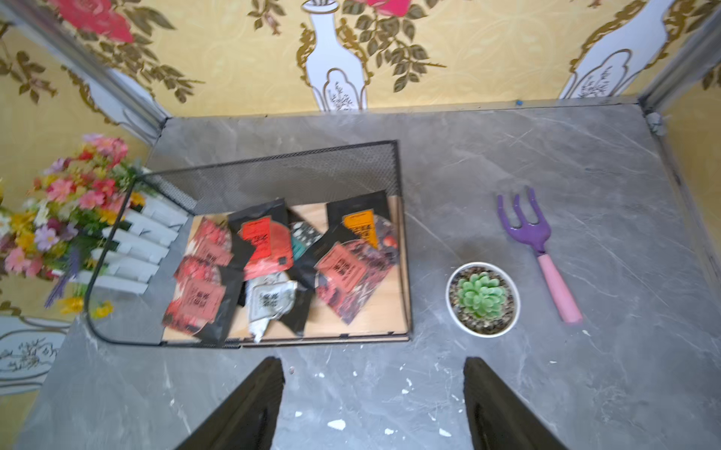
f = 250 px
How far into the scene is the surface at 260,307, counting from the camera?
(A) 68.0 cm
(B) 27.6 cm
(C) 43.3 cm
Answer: (B)
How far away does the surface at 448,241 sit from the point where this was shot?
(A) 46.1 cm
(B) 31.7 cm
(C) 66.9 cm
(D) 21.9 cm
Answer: (A)
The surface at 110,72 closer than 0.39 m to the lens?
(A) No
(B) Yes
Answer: (A)
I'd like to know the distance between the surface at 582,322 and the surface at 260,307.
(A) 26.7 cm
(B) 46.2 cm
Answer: (B)
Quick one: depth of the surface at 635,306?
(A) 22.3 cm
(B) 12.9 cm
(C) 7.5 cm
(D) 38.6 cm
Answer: (D)
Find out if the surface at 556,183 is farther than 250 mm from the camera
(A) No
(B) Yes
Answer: (B)
